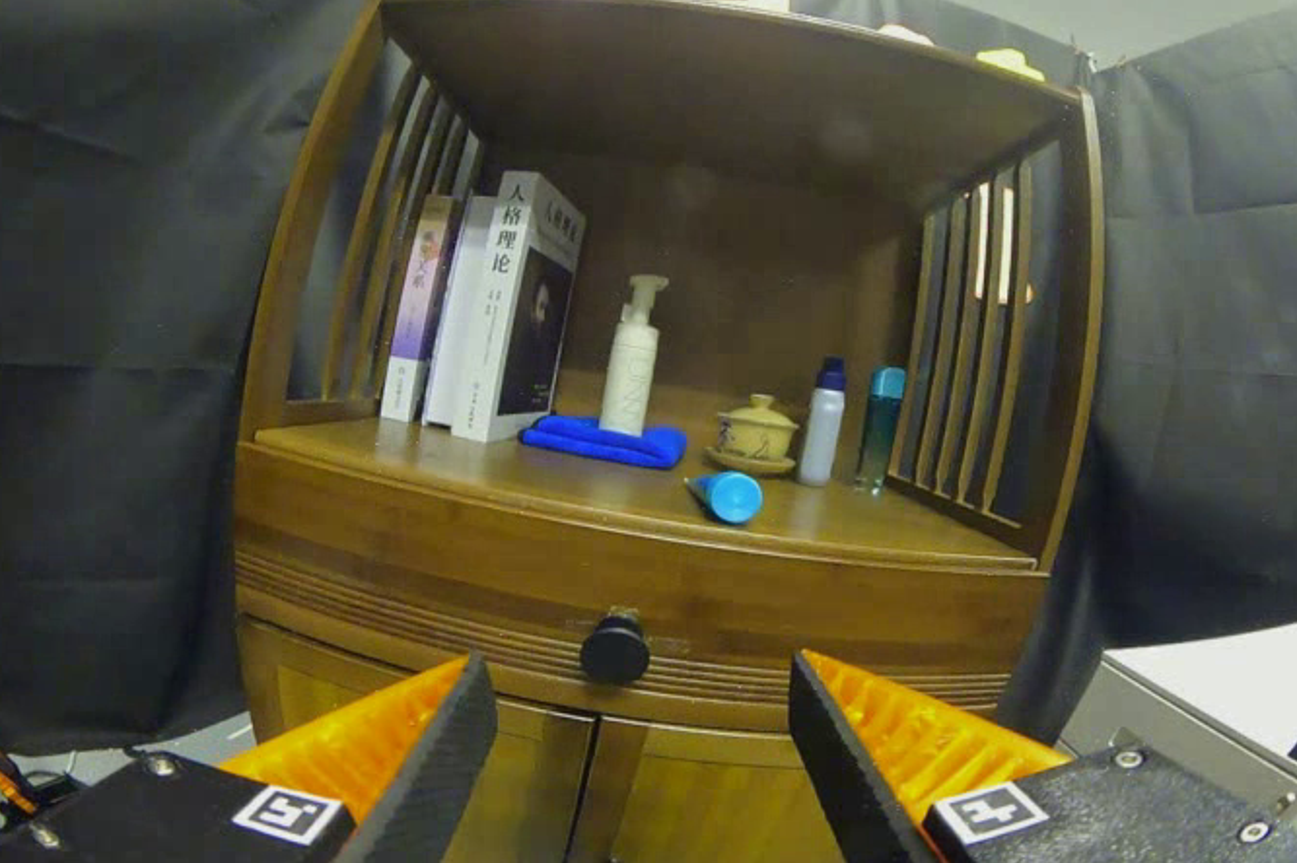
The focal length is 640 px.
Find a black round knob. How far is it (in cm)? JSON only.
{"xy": [611, 648], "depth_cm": 30.6}
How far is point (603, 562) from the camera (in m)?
0.35
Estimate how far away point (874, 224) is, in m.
0.71
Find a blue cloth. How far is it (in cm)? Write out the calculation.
Position in the image: (568, 434)
Endpoints: (524, 430), (684, 450)
Apparent span = sqrt((684 - 524)^2 + (450 - 430)^2) = 161 px
Physical span: about 14.6 cm
Distance from the camera = focal length * physical span / apparent span = 640 * 14.6 / 161 = 58.0 cm
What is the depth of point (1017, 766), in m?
0.07
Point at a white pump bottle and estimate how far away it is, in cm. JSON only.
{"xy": [636, 337], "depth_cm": 61.5}
